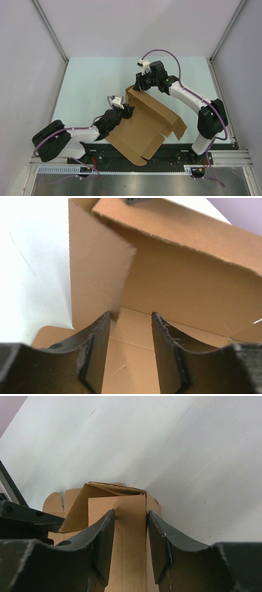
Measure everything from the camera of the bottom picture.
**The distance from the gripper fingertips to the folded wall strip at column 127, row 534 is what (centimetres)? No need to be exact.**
Approx. 2 cm.

